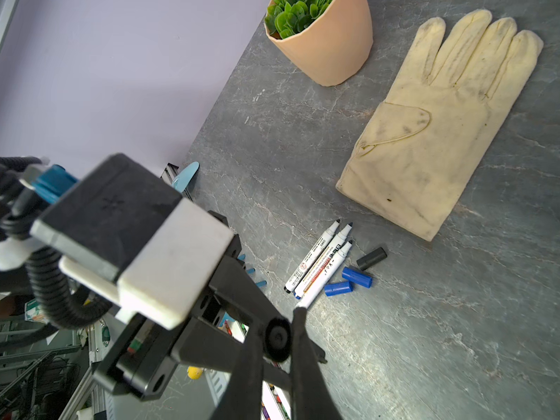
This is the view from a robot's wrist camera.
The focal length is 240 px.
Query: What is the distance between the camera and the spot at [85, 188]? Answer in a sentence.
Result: The distance between the lens and the spot at [85, 188] is 6cm.
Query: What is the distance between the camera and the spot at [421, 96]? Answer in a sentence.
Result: The distance between the lens and the spot at [421, 96] is 30cm.
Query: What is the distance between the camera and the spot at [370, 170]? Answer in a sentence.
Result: The distance between the lens and the spot at [370, 170] is 31cm.
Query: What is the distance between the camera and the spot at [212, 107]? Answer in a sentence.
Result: The distance between the lens and the spot at [212, 107] is 62cm.
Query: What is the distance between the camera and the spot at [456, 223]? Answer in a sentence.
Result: The distance between the lens and the spot at [456, 223] is 25cm.
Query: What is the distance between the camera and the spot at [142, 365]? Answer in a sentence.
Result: The distance between the lens and the spot at [142, 365] is 11cm.
